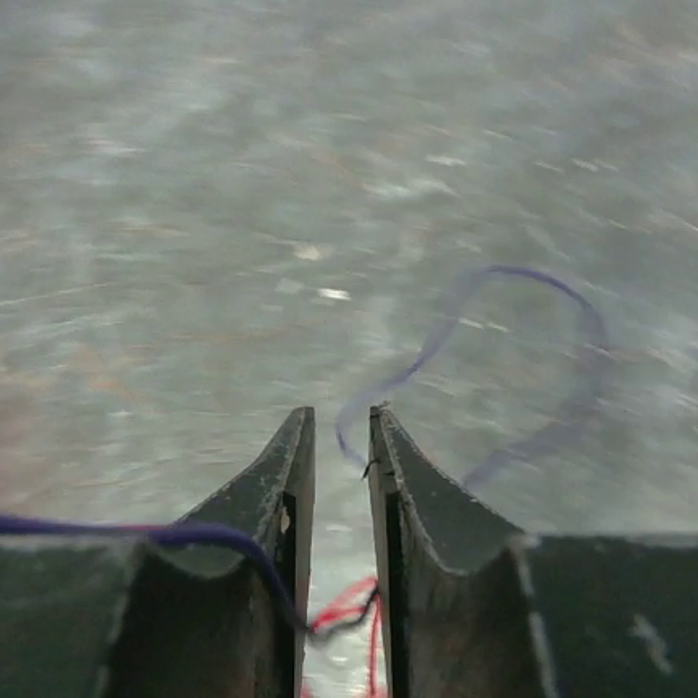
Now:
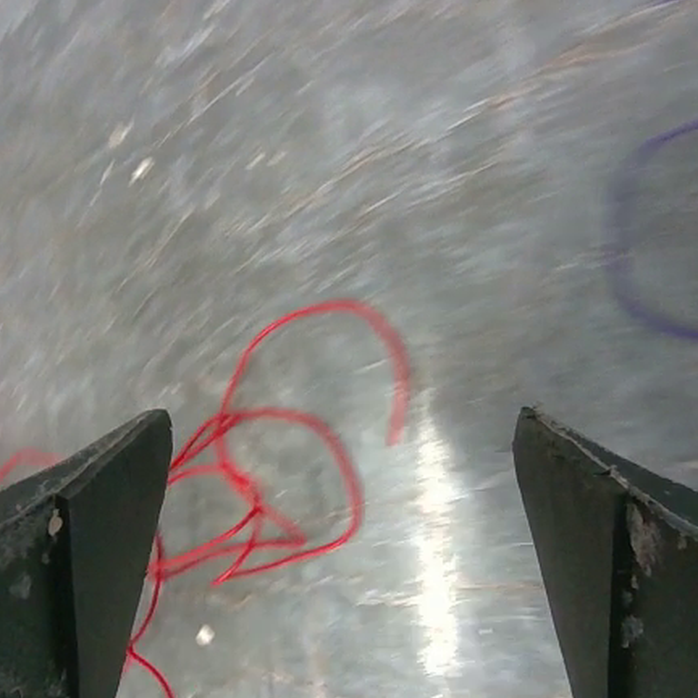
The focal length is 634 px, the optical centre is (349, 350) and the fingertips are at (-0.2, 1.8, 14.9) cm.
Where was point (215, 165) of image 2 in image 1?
[423, 315]
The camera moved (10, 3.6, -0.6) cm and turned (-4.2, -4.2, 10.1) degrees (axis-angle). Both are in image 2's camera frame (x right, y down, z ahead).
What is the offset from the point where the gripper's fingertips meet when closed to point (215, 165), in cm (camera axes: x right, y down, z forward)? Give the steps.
Same point in image 1: (423, 315)
Lens distortion: small
With the camera's turn undone = (423, 315) rotated by (4.2, 4.2, -10.1) degrees = (460, 251)
Disparity in x = 460 - 215 = 245 px
Pixels from centre = 460 - 349 = 111 px
Depth = (focal length * move right - pixels from centre * move ahead) / disparity = (634 * 10 - 111 * (-0.6)) / 245 = (6340 - (-66.6)) / 245 = 6406.6 / 245 = 26.1 cm
Right of the camera = (x - centre x) * depth / focal length = (215 - 349) * 26.1 / 634 = -5.5 cm
Down from the camera = (y - centre y) * depth / focal length = (165 - 350) * 26.1 / 634 = -7.6 cm
From the fingertips = (right, down, depth) - fingertips = (-5.5, -7.6, 26.1) - (-0.2, 1.8, 14.9) = (-5.3, -9.4, 11.2) cm
Between the fingers? no
